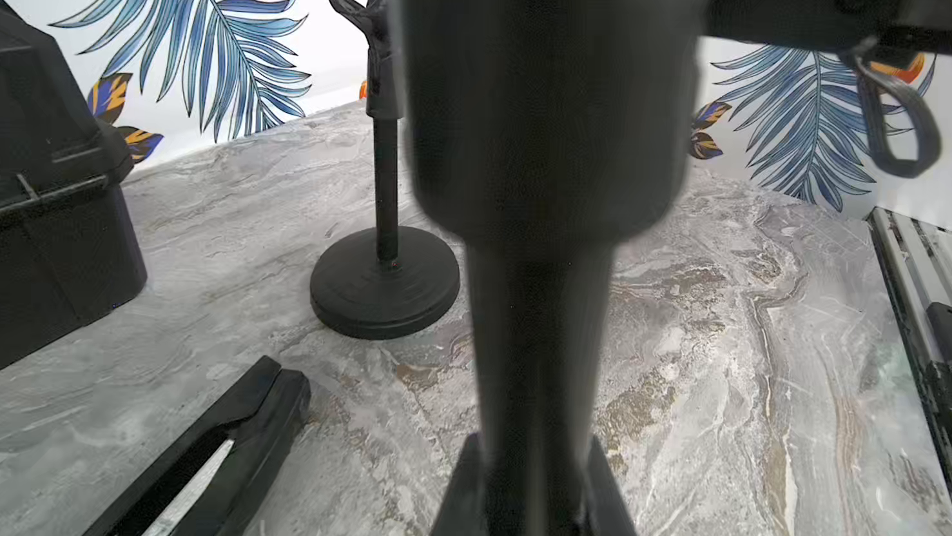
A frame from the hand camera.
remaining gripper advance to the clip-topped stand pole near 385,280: 21.6 centimeters.
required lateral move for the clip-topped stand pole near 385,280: Left.
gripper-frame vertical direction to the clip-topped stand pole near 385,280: Down.
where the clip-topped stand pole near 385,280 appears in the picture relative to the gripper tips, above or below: Above.
